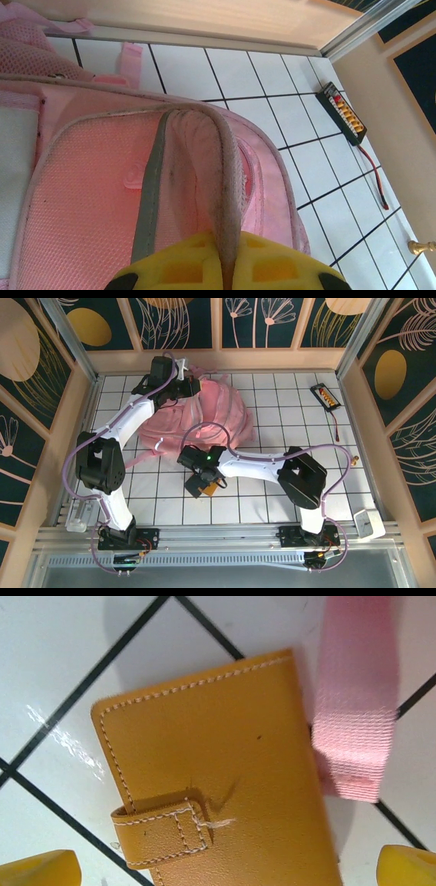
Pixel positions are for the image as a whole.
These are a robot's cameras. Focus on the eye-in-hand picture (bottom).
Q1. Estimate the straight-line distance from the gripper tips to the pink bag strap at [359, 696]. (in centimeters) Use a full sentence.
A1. The separation between the fingertips and the pink bag strap at [359, 696] measures 8 centimeters.

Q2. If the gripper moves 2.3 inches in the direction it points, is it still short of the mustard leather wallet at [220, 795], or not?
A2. no

